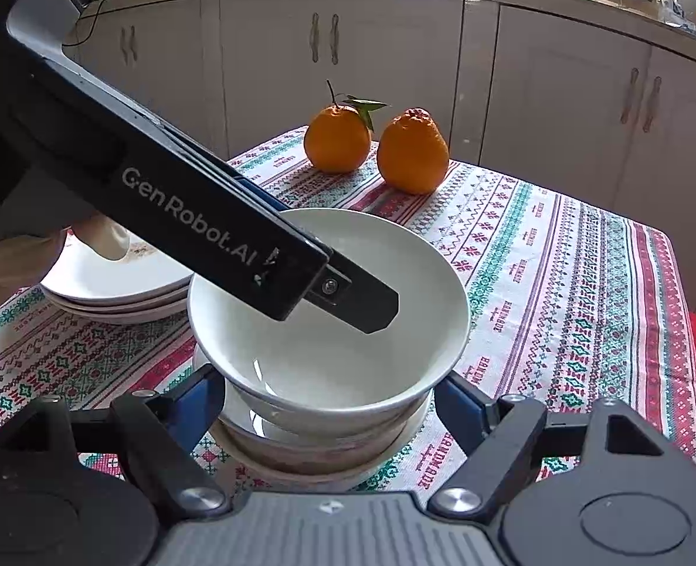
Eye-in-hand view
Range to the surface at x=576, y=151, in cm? approx. 94.0 cm
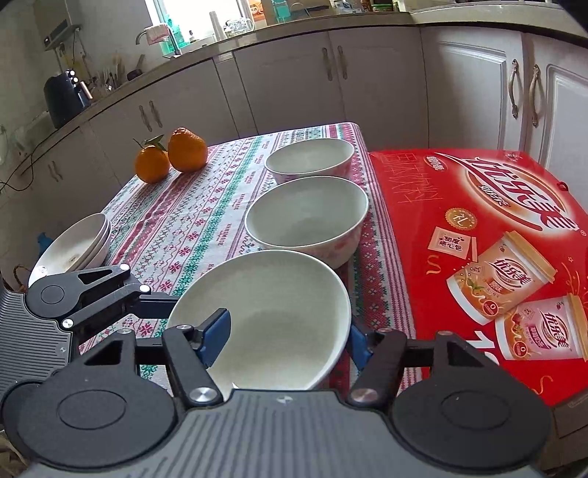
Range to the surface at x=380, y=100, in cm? approx. 94.9 cm
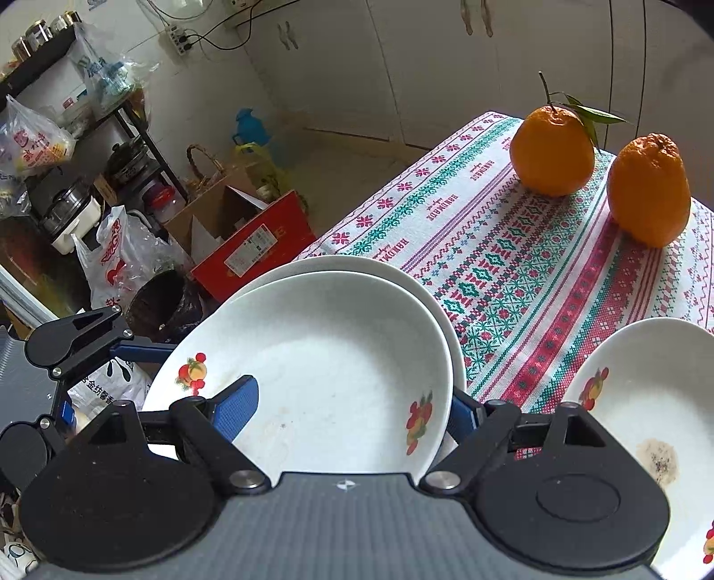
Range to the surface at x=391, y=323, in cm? approx. 16.5 cm
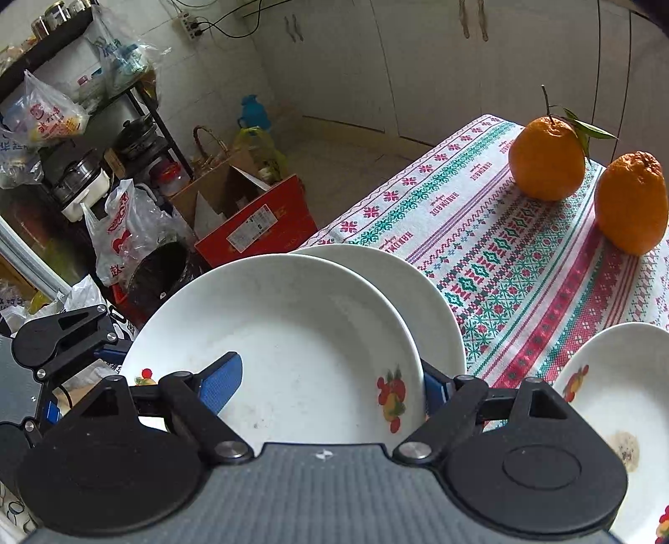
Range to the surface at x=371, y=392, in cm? approx. 13.8 cm
